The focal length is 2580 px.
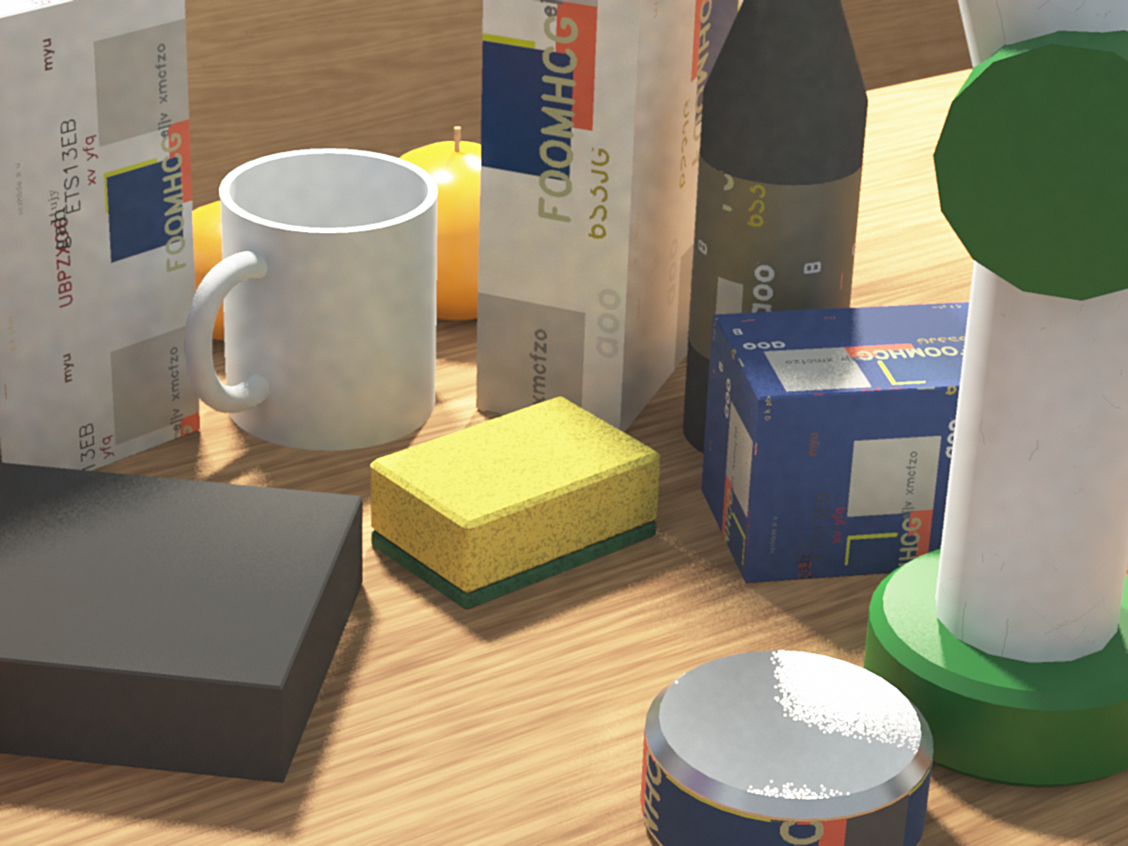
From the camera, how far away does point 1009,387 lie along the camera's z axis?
757 millimetres

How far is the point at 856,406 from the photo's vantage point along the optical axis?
87.0 cm

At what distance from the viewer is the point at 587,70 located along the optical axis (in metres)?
0.926

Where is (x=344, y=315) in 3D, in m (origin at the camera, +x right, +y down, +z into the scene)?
(-0.081, -0.040, 0.948)

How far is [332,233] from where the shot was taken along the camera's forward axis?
932mm

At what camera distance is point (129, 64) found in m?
0.898

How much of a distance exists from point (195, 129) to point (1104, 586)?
79.2 centimetres

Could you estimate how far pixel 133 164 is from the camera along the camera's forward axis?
915mm

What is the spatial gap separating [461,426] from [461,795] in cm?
24.1

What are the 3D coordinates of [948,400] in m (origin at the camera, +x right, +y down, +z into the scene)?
(0.131, -0.007, 0.876)

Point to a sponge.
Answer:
(513, 501)

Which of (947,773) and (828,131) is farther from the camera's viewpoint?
(828,131)

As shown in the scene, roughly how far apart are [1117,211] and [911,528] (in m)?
0.215

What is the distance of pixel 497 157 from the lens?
955 mm

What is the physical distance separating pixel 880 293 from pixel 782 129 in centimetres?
22.2

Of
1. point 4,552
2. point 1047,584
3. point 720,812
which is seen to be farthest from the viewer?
point 4,552

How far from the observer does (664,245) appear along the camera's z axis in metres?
0.994

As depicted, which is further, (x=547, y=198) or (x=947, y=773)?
(x=547, y=198)
